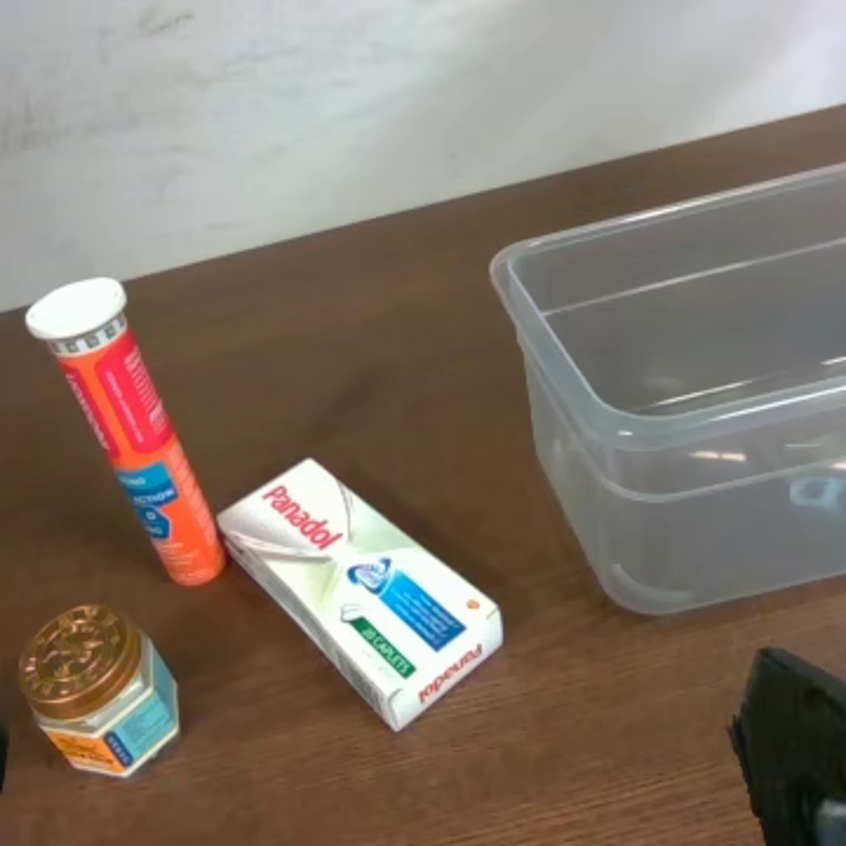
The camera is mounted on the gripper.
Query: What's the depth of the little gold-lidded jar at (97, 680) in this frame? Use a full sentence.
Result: The little gold-lidded jar at (97, 680) appears at a camera distance of 243 mm.
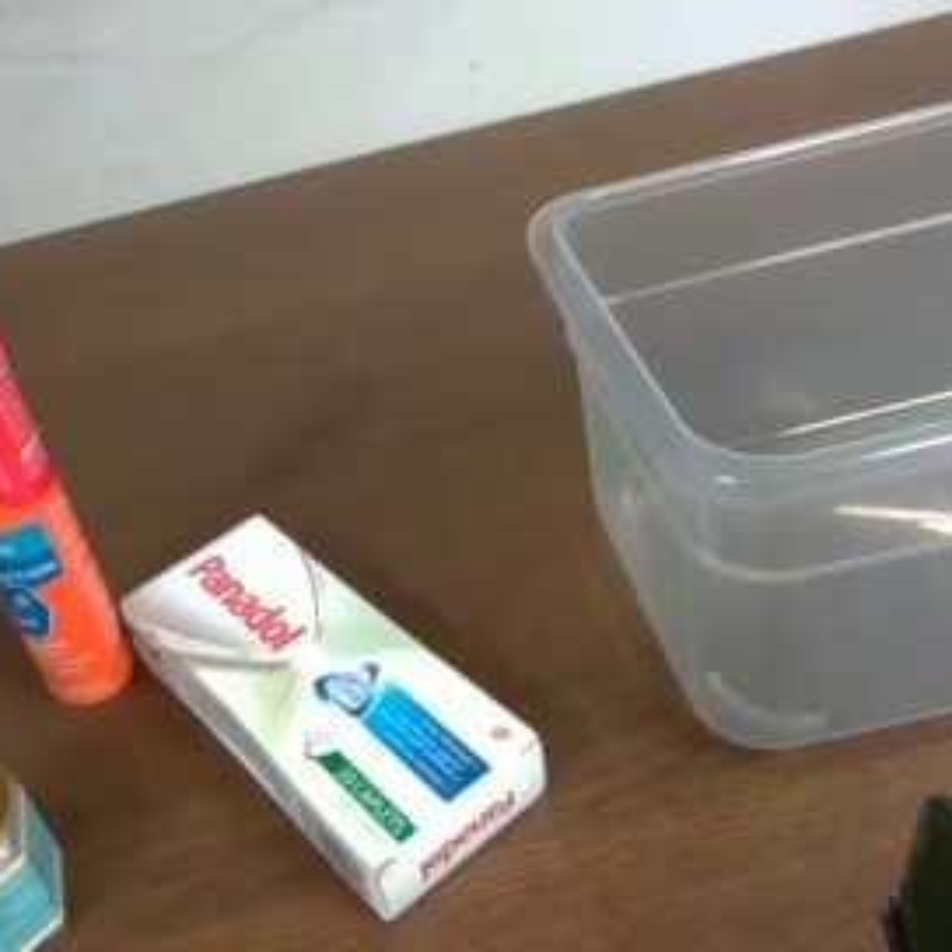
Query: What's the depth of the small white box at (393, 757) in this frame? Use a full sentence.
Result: The small white box at (393, 757) appears at a camera distance of 267 mm.
